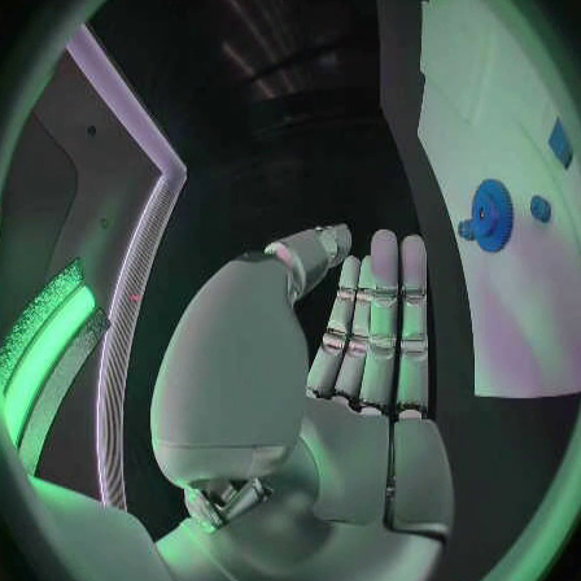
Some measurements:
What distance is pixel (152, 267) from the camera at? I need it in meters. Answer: 1.146 m
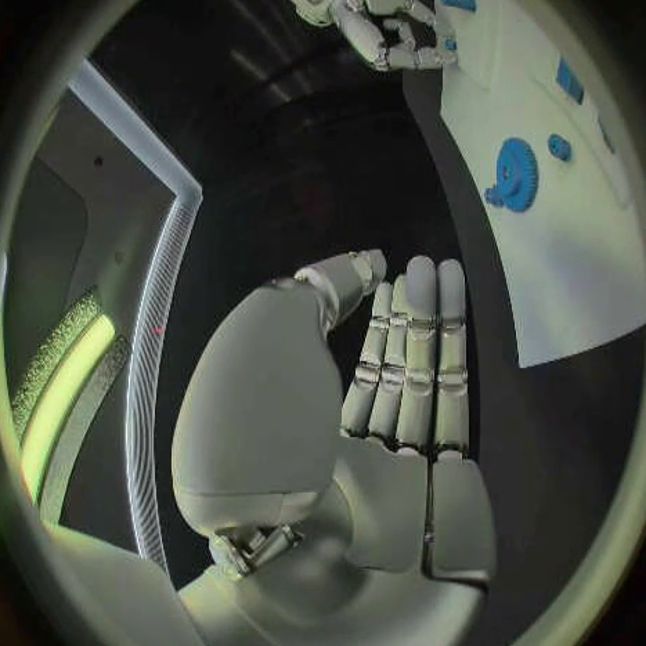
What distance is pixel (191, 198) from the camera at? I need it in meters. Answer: 1.243 m
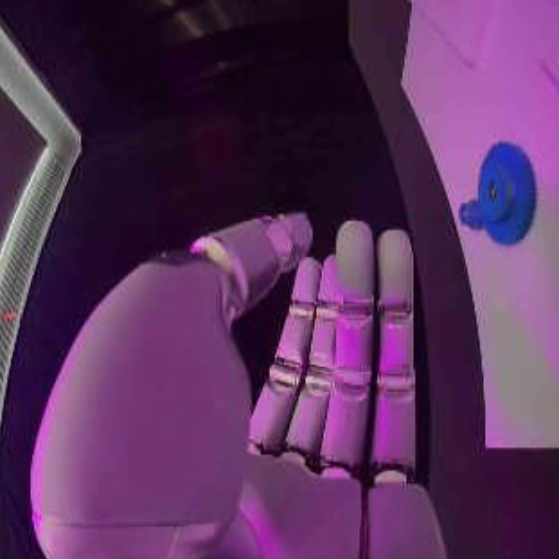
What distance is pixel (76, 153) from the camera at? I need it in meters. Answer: 1.157 m
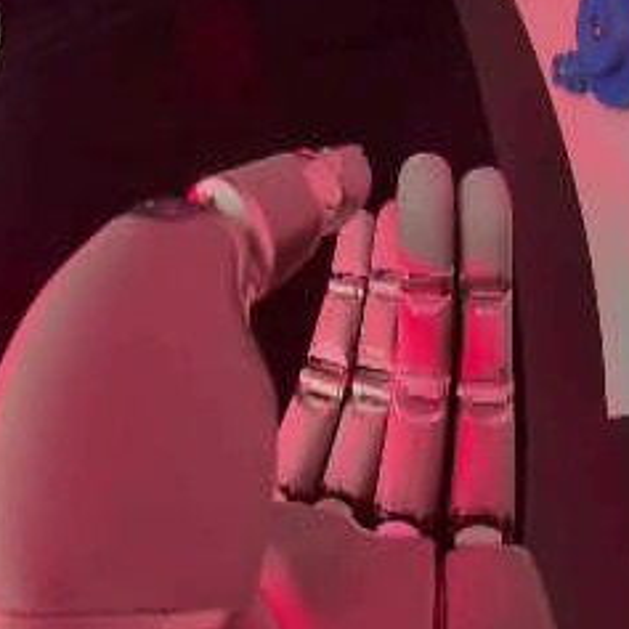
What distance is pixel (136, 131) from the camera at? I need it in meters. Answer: 0.737 m
